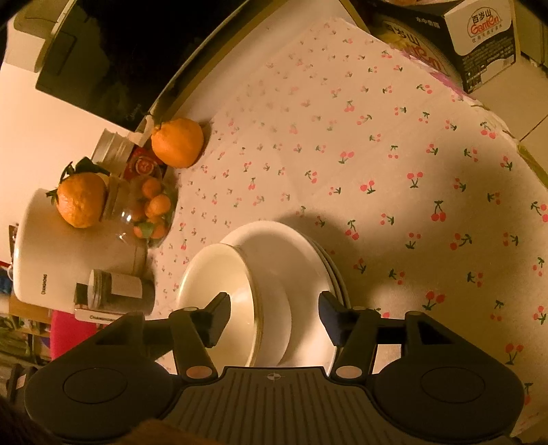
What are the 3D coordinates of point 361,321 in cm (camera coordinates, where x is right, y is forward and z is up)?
(3.1, 8.6, -3.1)

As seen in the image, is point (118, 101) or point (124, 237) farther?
point (124, 237)

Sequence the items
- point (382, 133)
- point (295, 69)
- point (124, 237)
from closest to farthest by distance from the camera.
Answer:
point (382, 133)
point (295, 69)
point (124, 237)

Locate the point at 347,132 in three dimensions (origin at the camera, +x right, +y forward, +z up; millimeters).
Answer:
(74, 240, 107)

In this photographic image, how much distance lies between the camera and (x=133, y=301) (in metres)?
0.400

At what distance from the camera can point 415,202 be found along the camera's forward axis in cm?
17.5

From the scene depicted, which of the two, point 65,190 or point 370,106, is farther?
point 65,190

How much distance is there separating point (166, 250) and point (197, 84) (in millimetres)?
323

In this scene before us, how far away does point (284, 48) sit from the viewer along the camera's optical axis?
38.4 centimetres

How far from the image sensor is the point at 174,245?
411 mm

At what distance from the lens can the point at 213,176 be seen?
1.297 ft

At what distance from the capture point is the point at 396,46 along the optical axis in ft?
1.526

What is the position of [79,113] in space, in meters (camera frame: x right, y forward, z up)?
(-0.516, 0.466, 0.327)

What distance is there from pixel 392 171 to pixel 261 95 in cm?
28.5

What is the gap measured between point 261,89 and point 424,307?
1.320 ft

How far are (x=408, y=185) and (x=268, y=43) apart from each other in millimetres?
397

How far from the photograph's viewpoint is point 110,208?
15.09 inches

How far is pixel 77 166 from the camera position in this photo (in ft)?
1.145

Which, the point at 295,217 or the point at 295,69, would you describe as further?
the point at 295,69

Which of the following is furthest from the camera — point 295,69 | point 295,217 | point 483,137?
point 295,69

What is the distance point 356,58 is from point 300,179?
186 millimetres

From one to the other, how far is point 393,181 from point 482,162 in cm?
8.0

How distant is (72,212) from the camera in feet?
1.073
